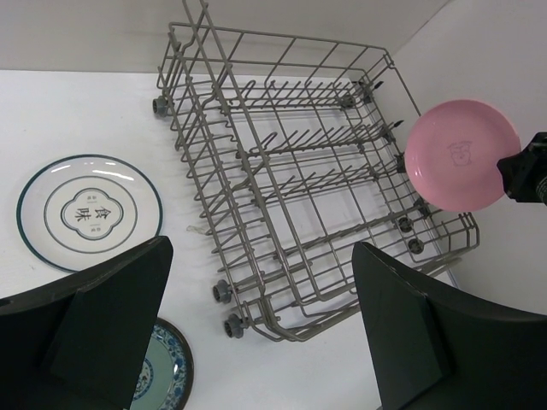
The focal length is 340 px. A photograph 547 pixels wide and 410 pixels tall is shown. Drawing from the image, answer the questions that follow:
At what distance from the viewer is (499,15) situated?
2.205ft

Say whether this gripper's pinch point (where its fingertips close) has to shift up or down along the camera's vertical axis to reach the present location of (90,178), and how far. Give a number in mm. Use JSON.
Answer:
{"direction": "up", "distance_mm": 59}

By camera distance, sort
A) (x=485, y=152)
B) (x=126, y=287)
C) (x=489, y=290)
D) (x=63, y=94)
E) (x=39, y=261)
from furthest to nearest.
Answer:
(x=489, y=290) > (x=485, y=152) > (x=63, y=94) > (x=39, y=261) > (x=126, y=287)

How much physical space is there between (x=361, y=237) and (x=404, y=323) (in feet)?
2.002

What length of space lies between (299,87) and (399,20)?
10.44 inches

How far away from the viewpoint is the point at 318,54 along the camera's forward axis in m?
0.695

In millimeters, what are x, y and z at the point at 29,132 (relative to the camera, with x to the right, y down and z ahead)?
(-348, -107, 474)

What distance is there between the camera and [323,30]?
655 millimetres

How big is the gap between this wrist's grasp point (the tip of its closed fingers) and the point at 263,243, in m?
0.420

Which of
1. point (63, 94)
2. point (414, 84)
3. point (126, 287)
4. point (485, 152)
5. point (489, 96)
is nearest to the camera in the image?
point (126, 287)

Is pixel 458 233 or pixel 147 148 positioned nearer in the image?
pixel 147 148

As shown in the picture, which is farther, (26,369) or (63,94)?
(63,94)

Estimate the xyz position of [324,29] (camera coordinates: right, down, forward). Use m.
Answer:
(0.100, -0.350, 0.652)

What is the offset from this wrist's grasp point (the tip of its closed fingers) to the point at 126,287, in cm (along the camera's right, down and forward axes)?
(-4.1, 0.9, -4.3)

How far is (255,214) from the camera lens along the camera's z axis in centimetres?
58.0

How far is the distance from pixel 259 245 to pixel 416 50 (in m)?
0.645

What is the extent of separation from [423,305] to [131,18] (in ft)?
1.838

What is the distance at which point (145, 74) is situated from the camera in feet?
1.979

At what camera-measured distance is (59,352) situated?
0.074 m

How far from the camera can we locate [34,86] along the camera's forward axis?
50.1 cm

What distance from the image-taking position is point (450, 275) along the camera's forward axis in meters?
0.835

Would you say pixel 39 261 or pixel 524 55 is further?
pixel 524 55

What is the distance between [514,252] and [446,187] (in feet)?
0.874

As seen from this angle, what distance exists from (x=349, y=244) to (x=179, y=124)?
0.388 metres

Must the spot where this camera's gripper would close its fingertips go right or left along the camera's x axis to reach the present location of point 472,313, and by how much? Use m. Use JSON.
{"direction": "right", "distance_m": 0.047}

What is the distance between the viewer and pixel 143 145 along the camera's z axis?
0.550 meters

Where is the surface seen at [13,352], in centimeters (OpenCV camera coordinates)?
(-4.8, 2.7, 6.1)
